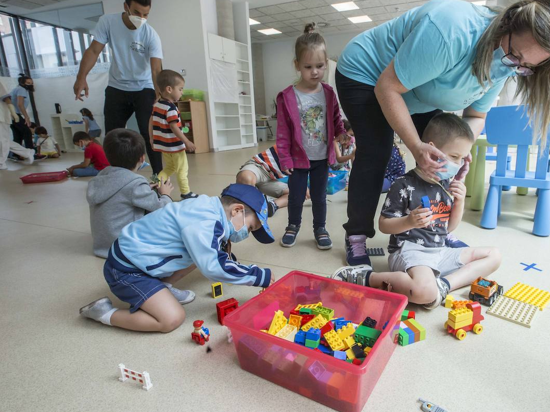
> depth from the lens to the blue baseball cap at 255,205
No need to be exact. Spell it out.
One hundred thirty-six centimetres
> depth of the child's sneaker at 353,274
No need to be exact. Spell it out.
One hundred fifty centimetres
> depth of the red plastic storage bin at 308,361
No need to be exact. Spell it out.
Ninety-nine centimetres
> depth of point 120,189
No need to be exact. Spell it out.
One hundred seventy-seven centimetres
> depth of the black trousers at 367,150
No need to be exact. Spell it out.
One hundred sixty-five centimetres
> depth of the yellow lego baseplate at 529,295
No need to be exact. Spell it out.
One hundred forty-three centimetres
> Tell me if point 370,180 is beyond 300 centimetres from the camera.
Nope
